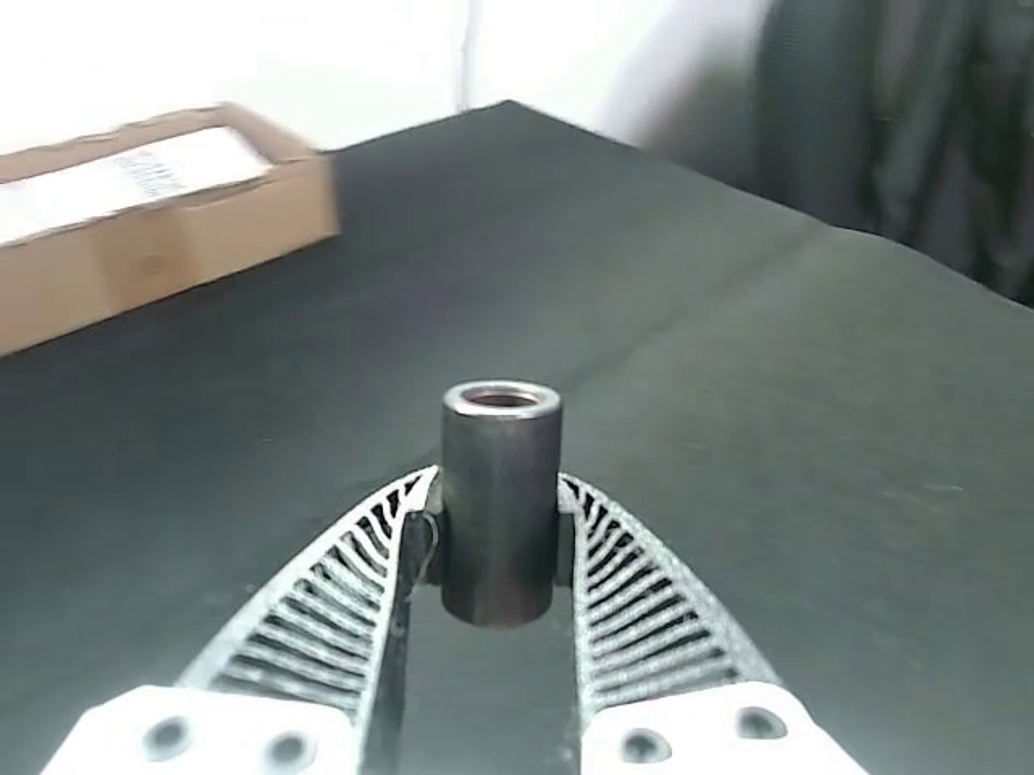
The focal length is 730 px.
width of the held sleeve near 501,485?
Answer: 1.9 cm
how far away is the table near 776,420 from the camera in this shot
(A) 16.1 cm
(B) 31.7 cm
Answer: (B)
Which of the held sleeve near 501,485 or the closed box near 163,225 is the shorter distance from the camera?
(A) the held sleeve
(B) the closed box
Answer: (A)
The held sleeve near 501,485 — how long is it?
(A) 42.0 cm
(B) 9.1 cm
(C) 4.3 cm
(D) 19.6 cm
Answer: (C)
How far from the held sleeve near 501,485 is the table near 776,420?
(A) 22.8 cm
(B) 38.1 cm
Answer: (A)
